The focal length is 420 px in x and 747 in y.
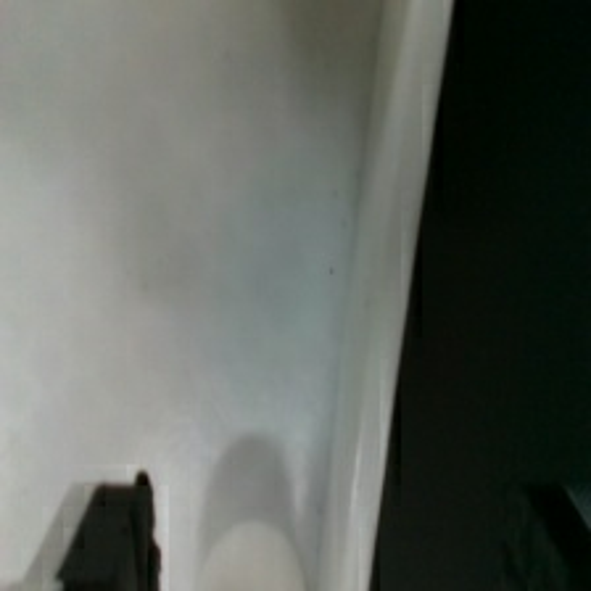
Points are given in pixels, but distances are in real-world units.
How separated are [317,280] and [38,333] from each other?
0.079 metres

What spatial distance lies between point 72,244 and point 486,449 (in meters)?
0.131

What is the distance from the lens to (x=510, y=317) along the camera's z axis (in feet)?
0.427

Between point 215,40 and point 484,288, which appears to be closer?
point 215,40

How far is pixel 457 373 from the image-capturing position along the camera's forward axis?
132mm

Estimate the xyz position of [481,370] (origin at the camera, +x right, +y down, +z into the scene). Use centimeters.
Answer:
(5.8, 1.4, 13.3)

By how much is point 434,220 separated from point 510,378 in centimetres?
4.3

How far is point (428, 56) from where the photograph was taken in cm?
11.2

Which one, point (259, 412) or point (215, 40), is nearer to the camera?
point (215, 40)

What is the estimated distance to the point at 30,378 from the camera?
119 mm

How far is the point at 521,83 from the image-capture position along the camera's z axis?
11.6 centimetres

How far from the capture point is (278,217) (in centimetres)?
11.7

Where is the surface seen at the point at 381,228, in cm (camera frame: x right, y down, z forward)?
(2.4, -1.0, 12.0)

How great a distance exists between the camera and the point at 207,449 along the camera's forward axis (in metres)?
0.129

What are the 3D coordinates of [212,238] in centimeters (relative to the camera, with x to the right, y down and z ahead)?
(-2.4, -0.8, 11.6)

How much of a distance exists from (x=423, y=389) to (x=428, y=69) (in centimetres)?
5.3

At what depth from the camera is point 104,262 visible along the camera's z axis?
115 millimetres

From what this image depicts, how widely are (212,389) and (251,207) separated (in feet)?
0.111

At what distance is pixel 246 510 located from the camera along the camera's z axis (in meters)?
0.134
